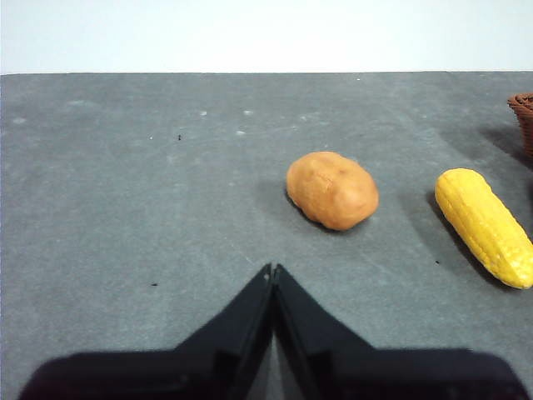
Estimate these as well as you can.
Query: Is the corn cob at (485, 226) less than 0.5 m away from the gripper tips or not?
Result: yes
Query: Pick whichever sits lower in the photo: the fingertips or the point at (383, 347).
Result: In the photo, the point at (383, 347) appears lower than the fingertips.
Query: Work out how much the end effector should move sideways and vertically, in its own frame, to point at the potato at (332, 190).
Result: The sideways and vertical offset from the gripper's axis to the potato at (332, 190) is 0.048 m right and 0.026 m down.
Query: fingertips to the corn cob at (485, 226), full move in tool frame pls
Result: You'd move 0.161 m right, 0.047 m down and 0.148 m forward.
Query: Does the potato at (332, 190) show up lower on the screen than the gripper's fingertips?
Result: No.
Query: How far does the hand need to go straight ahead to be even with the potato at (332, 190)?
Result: Around 0.169 m to go.
